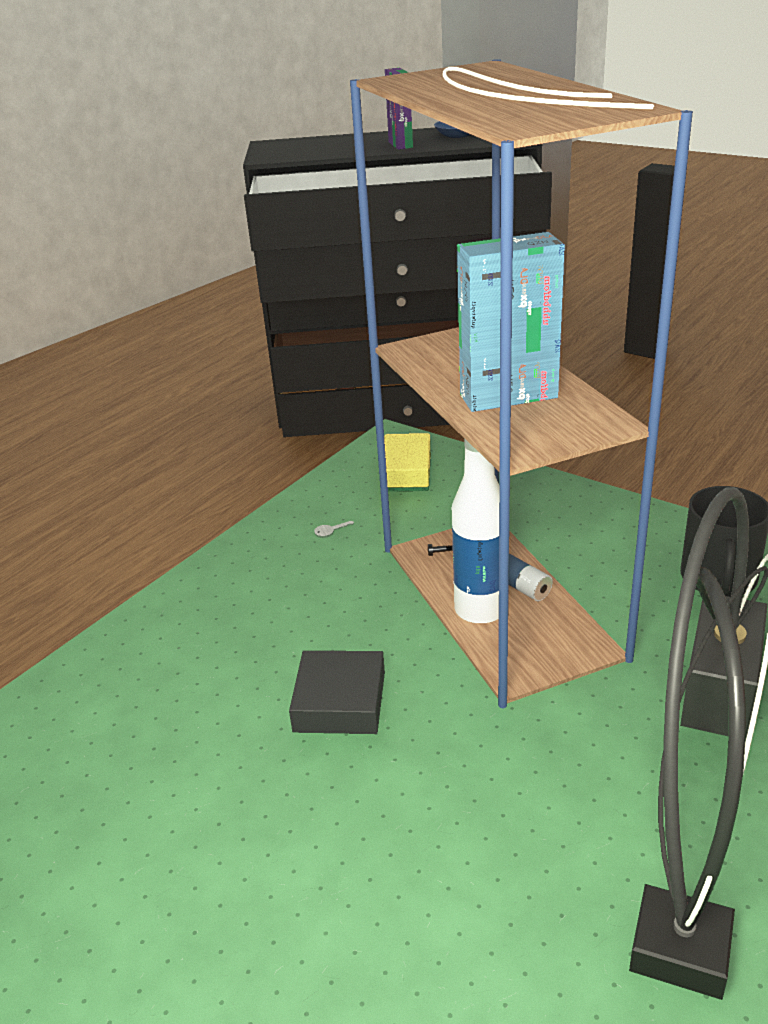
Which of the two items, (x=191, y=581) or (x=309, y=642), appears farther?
(x=191, y=581)

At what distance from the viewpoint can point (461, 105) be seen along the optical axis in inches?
31.49

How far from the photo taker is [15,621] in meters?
2.224

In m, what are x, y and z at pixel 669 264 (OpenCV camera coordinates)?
(0.233, -0.202, 0.793)

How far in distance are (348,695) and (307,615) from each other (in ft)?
0.589

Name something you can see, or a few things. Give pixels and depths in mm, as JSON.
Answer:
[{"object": "bottle", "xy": [476, 541], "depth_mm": 1033}]

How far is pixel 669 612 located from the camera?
3.605 ft

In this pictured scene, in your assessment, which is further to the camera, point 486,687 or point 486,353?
point 486,687

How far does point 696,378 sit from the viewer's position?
3027 mm

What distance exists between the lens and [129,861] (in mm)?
863

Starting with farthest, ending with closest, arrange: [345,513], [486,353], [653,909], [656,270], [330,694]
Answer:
1. [656,270]
2. [345,513]
3. [330,694]
4. [486,353]
5. [653,909]

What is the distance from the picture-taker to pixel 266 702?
1.019 metres

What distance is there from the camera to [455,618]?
43.50 inches

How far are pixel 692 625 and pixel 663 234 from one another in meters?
2.153

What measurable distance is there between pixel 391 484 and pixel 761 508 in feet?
1.578

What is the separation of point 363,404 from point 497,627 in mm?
1775

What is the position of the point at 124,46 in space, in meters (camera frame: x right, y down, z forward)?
(-0.906, -1.626, 3.390)

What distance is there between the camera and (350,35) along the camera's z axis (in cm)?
412.1
